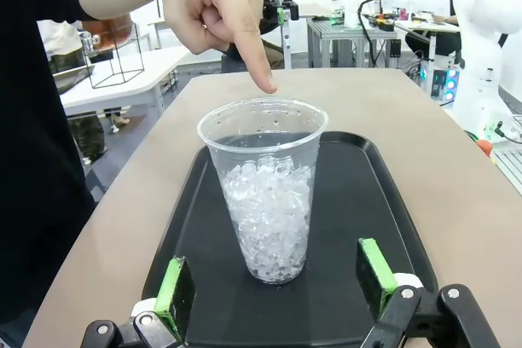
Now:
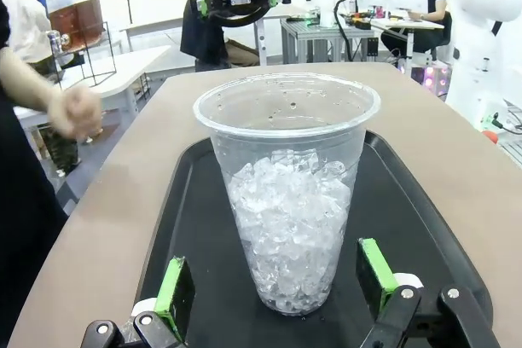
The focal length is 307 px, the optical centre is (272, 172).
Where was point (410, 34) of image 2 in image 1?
[433, 37]
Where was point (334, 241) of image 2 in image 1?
[301, 227]
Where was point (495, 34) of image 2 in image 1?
[501, 45]
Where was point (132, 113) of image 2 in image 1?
[158, 107]
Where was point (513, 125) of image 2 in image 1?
[518, 134]
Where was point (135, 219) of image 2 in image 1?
[156, 204]
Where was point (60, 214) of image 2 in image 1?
[88, 202]
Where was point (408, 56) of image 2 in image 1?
[430, 59]
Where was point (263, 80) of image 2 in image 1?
[253, 103]
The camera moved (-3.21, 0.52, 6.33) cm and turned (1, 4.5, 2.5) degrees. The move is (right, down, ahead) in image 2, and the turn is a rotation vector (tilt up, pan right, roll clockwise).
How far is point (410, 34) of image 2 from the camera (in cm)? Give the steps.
In image 1: (433, 37)
Lens distortion: too large to triangulate
Depth by eye ≈ 216.8 cm
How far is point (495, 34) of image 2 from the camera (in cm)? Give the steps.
In image 1: (501, 45)
Lens distortion: too large to triangulate
Depth by eye ≈ 56.3 cm
